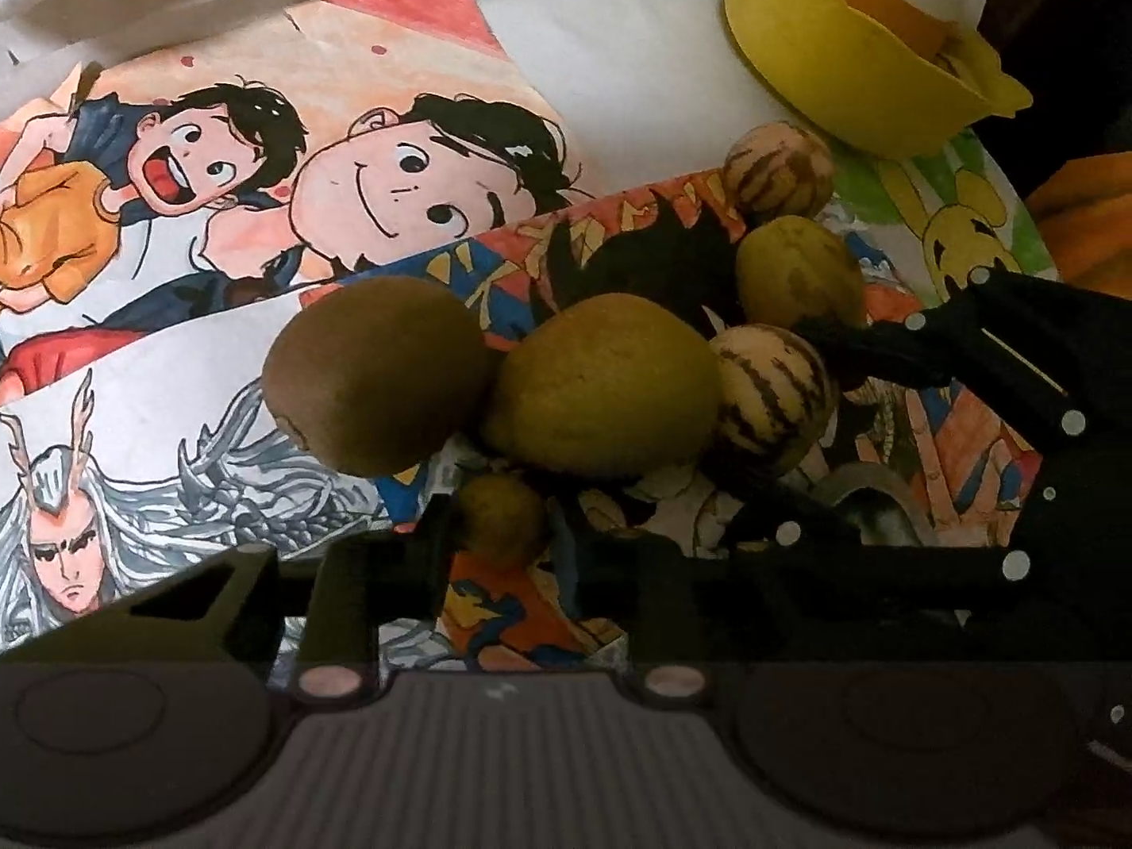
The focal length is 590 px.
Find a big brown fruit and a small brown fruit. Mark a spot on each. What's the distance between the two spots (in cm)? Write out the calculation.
Big brown fruit: pixel (375, 373), depth ≈ 14.9 cm
Small brown fruit: pixel (501, 520), depth ≈ 15.4 cm
Offset in the image plane ≈ 5.1 cm
Depth offset = 15.4 - 14.9 = 0.5 cm
Total distance = √(offset in the image plane² + depth offset²) = √(5.1² + 0.5²) = 5.1 cm
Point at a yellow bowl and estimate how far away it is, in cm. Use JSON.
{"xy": [814, 55], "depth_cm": 24.2}
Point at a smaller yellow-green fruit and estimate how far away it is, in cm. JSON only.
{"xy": [798, 269], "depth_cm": 18.8}
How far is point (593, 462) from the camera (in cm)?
16.4
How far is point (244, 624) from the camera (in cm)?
7.5
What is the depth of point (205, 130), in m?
0.216
